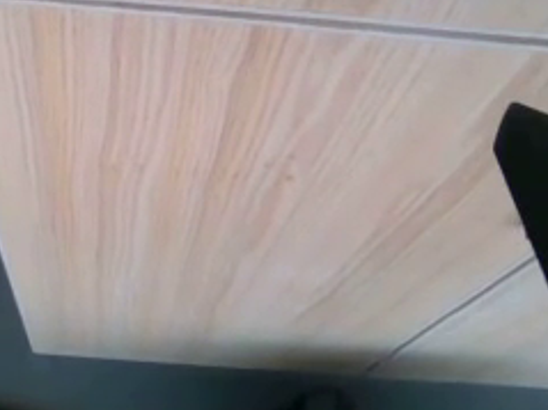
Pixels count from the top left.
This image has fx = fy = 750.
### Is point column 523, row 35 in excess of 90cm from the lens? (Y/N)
N

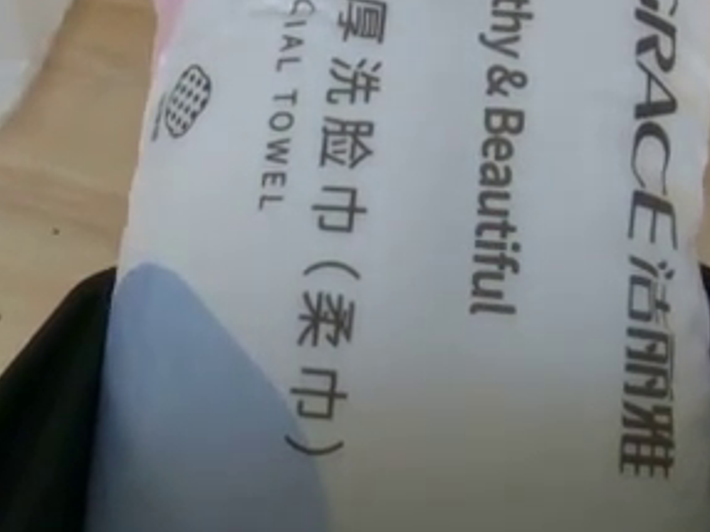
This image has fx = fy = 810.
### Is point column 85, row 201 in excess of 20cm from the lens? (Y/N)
Y

